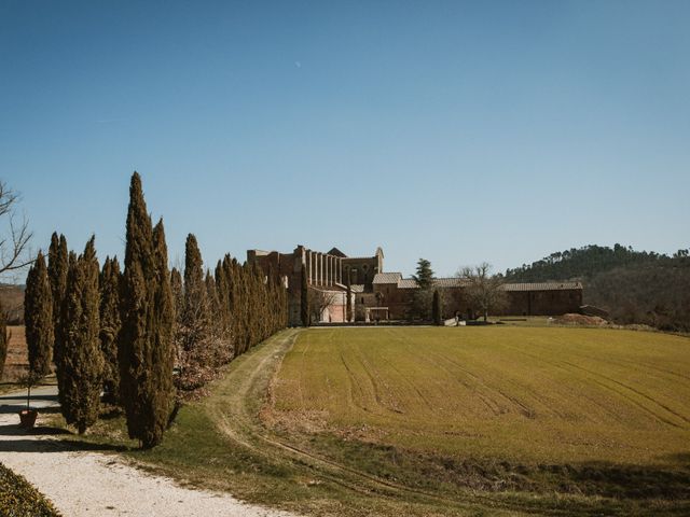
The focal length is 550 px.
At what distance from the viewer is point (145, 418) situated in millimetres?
15289

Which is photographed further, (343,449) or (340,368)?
(340,368)

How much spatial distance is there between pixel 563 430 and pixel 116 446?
1450 centimetres

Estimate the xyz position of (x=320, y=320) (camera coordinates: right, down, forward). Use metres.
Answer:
(-3.49, 8.91, 79.12)

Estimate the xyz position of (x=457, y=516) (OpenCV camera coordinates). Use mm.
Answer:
(2178, 4991, 10641)

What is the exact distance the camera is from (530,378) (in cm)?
2922

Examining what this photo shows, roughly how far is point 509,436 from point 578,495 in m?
4.73

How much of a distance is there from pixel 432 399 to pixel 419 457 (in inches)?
340

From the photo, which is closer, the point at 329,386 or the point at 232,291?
the point at 329,386

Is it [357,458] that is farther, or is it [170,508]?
[357,458]

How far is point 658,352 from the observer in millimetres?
40188

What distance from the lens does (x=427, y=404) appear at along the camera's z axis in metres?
23.4

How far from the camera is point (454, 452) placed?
16281 millimetres

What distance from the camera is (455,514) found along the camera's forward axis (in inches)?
426

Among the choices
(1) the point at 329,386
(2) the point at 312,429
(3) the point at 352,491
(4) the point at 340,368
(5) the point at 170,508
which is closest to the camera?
(5) the point at 170,508

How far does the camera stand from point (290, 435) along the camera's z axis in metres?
18.2

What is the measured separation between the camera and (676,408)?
22484 millimetres

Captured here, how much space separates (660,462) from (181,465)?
1320 cm

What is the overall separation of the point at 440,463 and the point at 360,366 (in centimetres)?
1859

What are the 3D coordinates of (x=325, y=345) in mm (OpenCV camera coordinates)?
(-1712, 7450, 47250)

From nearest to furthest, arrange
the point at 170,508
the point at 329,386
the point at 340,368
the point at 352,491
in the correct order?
the point at 170,508, the point at 352,491, the point at 329,386, the point at 340,368

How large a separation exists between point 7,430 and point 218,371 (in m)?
12.2

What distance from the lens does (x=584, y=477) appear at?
14.8 meters
